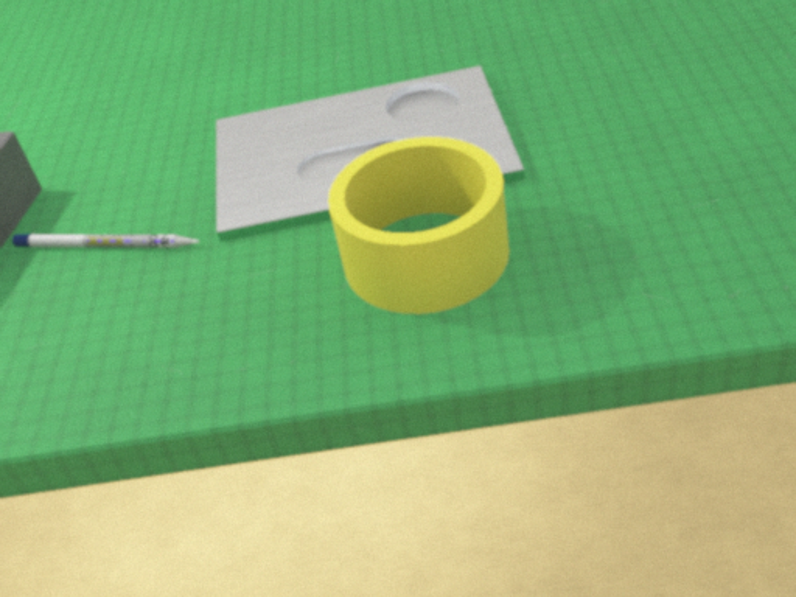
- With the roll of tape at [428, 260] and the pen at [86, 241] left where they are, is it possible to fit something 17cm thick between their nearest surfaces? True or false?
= False.
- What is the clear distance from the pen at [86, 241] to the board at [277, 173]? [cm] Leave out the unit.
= 1
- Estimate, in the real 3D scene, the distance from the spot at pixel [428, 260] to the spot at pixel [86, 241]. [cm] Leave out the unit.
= 23
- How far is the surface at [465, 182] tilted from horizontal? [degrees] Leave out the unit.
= 90
